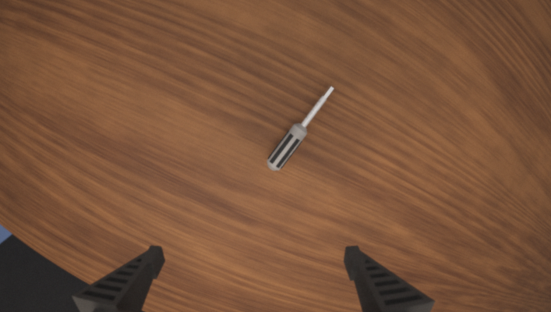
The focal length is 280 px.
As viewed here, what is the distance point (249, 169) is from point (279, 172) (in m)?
0.02

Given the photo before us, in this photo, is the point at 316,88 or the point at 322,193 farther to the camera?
the point at 322,193

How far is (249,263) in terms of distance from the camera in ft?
0.84

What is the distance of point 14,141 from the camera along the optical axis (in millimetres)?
211

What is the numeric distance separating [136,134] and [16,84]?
158 millimetres

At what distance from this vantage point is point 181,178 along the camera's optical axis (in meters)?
0.23

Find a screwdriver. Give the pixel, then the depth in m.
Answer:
(294, 136), 0.211 m

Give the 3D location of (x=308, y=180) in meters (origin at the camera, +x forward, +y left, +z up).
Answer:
(0.236, -0.027, -0.021)

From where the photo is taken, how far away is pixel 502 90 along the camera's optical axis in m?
0.22

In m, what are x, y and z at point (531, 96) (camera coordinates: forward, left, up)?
(0.222, -0.291, 0.068)

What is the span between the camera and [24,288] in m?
0.36

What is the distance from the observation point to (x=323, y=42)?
20.5 cm

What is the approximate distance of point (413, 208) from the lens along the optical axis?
0.818 ft

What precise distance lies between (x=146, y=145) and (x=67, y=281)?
0.49 meters

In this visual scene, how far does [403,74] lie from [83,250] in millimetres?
364

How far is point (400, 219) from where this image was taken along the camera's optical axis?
25.2cm

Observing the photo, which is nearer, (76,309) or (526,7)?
(526,7)
